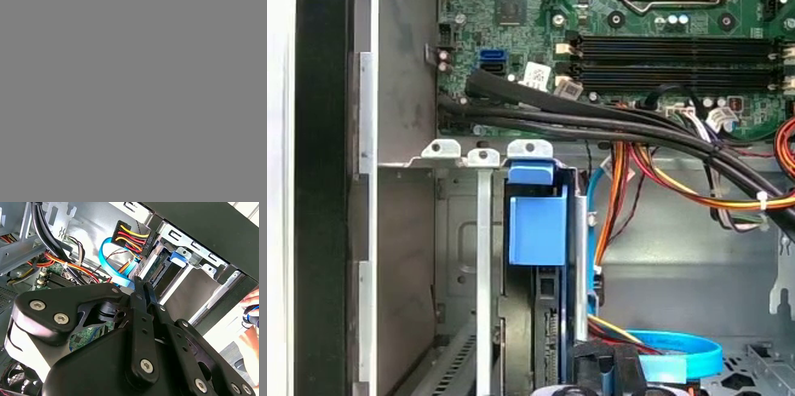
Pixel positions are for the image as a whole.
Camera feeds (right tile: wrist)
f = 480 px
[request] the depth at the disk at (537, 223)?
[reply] About 185mm
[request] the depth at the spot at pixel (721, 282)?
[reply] About 333mm
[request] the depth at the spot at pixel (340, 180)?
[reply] About 174mm
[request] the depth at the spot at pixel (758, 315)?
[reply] About 331mm
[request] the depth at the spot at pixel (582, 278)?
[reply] About 196mm
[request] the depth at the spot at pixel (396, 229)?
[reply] About 269mm
